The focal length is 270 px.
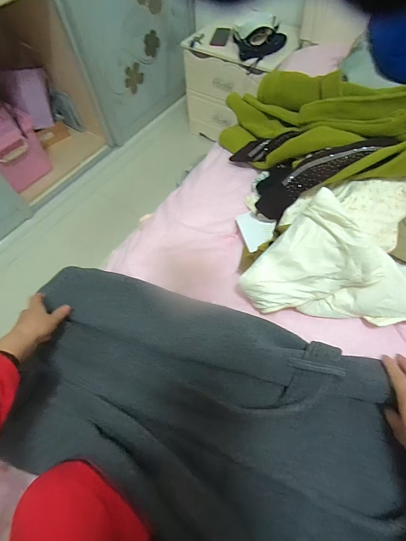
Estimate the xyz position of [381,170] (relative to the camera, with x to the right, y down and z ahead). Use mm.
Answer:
(315, -177, 482)

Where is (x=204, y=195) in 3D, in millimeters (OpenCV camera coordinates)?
(5, -199, 729)

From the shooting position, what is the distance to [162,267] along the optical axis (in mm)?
625

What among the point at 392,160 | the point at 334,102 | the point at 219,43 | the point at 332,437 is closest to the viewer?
the point at 332,437

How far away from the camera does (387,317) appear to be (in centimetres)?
47.7

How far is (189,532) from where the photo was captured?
34.2 cm

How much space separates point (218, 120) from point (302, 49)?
1.556 feet

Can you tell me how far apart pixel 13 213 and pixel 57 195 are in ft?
0.719

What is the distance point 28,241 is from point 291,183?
125.2 cm

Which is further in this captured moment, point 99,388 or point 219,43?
point 219,43

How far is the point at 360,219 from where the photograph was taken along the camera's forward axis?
50.5 cm

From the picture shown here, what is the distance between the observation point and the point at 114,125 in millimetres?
1371

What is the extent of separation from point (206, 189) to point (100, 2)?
3.103 ft

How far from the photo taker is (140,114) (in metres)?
1.452

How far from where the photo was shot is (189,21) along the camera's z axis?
1447mm

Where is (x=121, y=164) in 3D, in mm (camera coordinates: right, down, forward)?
(-446, -579, 1497)

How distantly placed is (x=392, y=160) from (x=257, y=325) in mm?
369

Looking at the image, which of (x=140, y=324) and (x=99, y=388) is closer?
(x=99, y=388)

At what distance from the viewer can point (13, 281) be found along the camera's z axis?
4.242ft

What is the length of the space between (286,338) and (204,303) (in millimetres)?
159

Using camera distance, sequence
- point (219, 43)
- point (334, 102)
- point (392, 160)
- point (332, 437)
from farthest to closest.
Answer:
point (219, 43) → point (334, 102) → point (392, 160) → point (332, 437)

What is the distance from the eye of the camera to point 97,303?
22.63 inches

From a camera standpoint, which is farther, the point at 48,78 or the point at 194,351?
the point at 48,78
